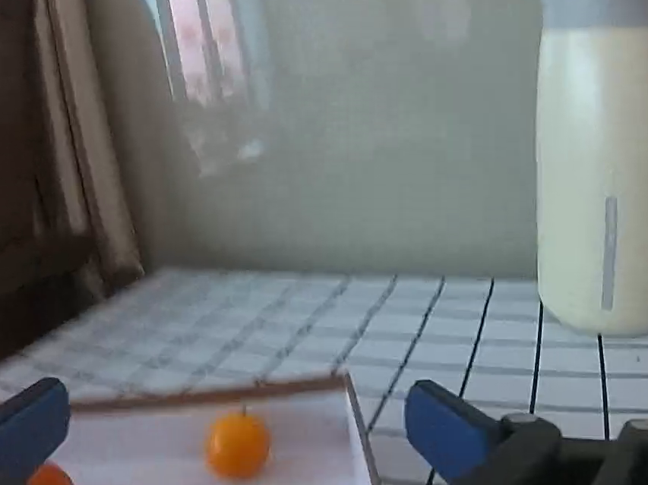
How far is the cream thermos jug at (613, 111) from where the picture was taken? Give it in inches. Roughly 12.0in from the viewpoint.
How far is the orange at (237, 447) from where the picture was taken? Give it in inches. Roughly 10.9in from the viewpoint.
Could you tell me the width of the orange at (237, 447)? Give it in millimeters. Somewhere near 32mm.
